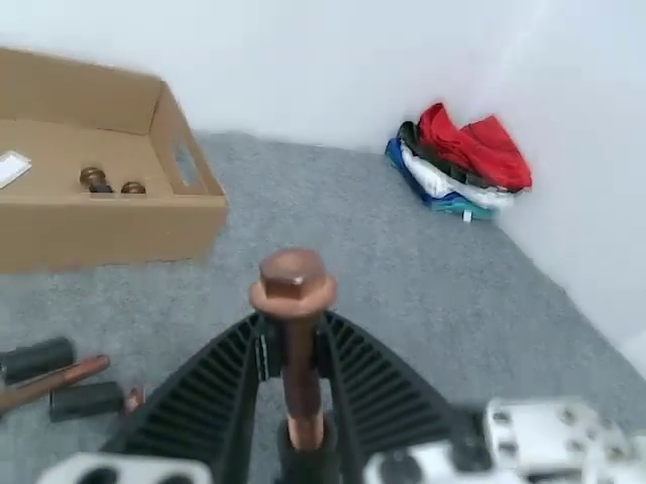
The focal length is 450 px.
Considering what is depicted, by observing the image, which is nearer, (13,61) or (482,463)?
(482,463)

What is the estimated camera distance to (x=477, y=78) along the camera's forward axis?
0.709 m

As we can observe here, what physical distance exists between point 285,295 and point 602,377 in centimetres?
56.4

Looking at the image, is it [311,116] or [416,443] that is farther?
[311,116]

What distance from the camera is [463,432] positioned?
0.266ft

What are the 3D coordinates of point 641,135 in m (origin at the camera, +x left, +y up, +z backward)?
(-0.406, 0.136, -0.578)

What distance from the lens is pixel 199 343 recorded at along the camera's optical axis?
0.329m

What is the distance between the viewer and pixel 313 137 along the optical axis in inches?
25.06

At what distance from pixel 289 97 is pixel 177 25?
6.37 inches

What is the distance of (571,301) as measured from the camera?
2.125ft

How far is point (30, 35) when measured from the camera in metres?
0.390

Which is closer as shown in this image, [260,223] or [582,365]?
[260,223]

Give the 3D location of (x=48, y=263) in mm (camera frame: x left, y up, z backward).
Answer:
(186, -14, -311)

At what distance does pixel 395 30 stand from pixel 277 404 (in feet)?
1.531

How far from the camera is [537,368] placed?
0.495m

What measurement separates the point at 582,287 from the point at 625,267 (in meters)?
0.062

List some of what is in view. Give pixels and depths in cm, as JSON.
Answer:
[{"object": "copper bolt", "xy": [294, 287], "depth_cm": 11.7}]

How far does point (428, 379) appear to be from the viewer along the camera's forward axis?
1.332 ft
